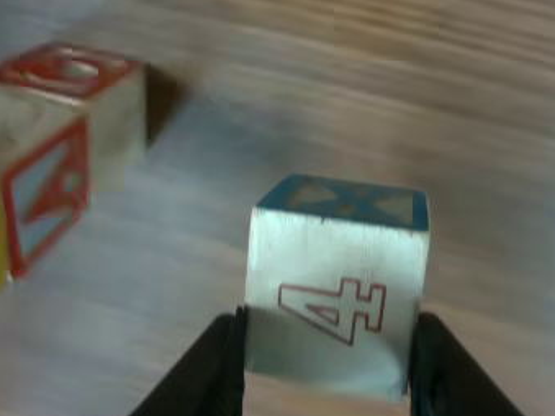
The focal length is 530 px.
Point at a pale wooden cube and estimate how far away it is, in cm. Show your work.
Location: (92, 79)
Edge pixels: (38, 46), (145, 150)
Apparent size = √((145 − 38)² + (150 − 46)²) = 149 px
Actual size ≈ 4.1 cm
Depth = focal length × actual size / apparent size = 530 × 4.1 / 149 = 14.6 cm
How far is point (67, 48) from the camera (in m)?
0.152
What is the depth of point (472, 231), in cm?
15.6
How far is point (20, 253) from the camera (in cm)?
10.9
